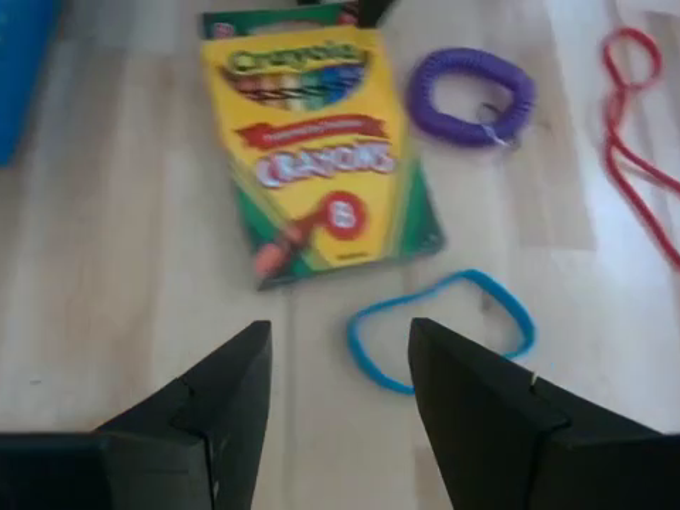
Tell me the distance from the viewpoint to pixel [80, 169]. ~6.0 inches
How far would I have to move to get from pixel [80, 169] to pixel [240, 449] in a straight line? ~5.0 inches
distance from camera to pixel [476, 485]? ~3.0 inches
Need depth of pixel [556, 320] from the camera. ~7.3 inches
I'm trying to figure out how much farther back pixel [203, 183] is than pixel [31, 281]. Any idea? ~1.0 inches
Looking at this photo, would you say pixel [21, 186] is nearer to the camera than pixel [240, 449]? no
